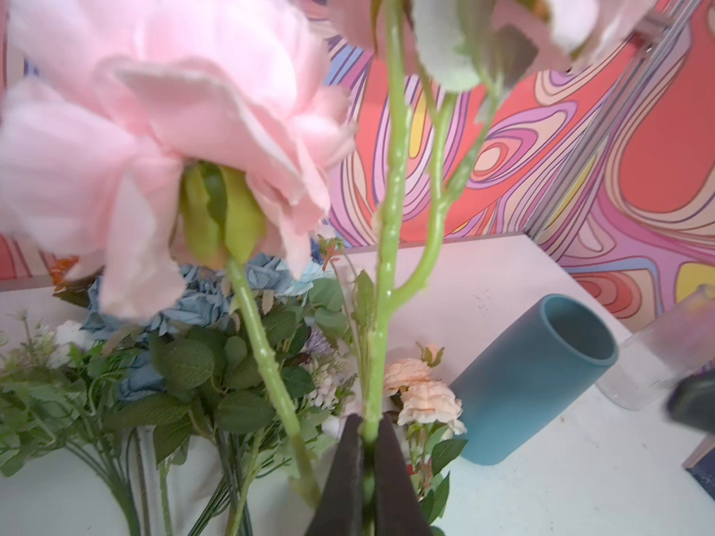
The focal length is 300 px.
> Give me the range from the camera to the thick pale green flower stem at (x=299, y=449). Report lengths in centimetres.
9.5 centimetres
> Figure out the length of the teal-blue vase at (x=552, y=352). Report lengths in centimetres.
18.1 centimetres
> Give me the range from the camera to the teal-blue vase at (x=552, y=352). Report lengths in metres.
0.261 metres
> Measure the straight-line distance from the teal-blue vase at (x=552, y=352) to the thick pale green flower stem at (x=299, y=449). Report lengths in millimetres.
249 millimetres
